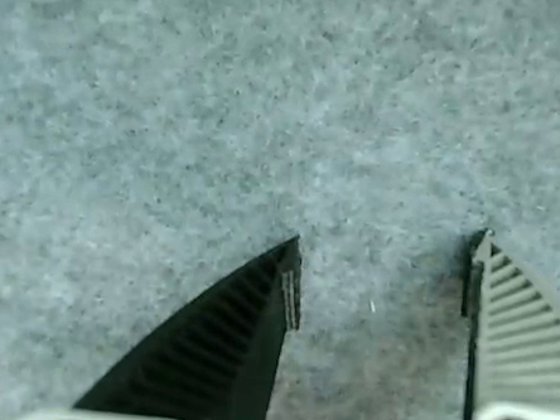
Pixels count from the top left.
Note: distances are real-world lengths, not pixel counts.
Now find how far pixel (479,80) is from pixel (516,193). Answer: ~2.5 cm
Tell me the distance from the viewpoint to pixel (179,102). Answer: ~11.2 cm
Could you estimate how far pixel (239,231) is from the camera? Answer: ~12.0 cm
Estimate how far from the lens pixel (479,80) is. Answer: ~10.6 cm
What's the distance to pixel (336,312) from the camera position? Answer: ~12.6 cm
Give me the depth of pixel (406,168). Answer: ~11.3 cm
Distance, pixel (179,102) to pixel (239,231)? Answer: ~2.9 cm
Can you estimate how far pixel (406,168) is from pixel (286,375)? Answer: ~5.5 cm
